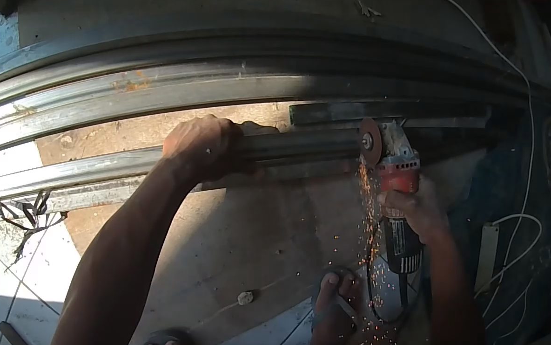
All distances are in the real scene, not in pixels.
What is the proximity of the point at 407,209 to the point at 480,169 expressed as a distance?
0.465 m

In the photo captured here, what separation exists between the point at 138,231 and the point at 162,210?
0.037 meters

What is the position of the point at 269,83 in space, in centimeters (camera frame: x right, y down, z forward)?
(-1.1, -14.2, 44.1)

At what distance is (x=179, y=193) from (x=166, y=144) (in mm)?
86

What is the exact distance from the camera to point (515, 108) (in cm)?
74.6

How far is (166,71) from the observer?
39.9 centimetres

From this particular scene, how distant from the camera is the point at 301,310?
0.535 m

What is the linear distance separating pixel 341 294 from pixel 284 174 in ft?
0.884

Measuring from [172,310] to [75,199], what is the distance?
24.7 cm

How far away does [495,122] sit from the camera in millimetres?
697

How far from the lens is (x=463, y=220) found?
0.613 metres

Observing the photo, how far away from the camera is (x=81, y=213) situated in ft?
1.243

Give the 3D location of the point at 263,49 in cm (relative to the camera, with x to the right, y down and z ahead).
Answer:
(-2.2, -20.3, 44.2)

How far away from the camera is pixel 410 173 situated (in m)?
0.403

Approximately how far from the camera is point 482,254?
684mm

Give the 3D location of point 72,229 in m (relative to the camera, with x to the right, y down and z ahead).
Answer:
(-0.334, 0.086, 0.374)

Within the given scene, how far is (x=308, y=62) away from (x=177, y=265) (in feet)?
1.335

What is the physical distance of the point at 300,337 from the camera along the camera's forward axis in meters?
0.534
